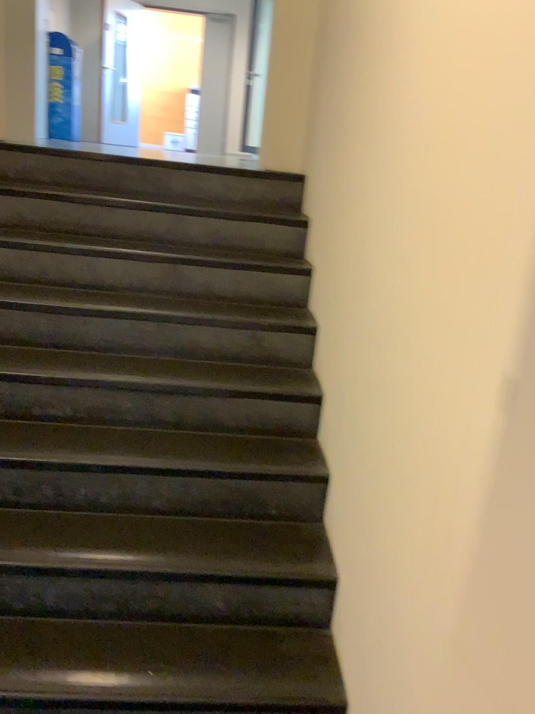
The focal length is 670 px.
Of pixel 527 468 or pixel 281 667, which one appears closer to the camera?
pixel 527 468

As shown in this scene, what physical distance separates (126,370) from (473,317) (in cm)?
150

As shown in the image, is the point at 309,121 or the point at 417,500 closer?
the point at 417,500

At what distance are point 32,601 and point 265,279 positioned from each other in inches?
59.8

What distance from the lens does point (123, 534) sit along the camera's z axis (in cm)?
190

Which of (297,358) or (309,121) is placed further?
(309,121)

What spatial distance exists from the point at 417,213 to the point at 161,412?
117 cm

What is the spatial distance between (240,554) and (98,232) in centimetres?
154

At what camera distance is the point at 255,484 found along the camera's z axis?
2028mm

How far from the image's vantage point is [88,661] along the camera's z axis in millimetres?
1638

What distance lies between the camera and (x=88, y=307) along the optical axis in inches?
96.6

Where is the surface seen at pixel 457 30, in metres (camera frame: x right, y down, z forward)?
(0.33, -0.57, 1.18)

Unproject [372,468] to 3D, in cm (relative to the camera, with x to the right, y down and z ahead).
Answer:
(24, 25, 152)

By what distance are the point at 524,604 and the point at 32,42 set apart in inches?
153

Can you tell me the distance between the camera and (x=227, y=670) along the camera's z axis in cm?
166

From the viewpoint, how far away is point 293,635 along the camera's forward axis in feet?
5.95

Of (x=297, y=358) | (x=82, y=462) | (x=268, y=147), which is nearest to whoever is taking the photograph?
(x=82, y=462)

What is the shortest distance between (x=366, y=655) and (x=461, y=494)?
61cm

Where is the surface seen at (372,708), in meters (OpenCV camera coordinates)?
(0.21, 0.71, 1.35)

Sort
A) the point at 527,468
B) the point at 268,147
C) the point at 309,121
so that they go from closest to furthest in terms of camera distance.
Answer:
the point at 527,468
the point at 309,121
the point at 268,147

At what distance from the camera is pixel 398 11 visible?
5.24 ft

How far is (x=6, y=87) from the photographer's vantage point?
3.19 meters

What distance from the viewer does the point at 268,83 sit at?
3273mm
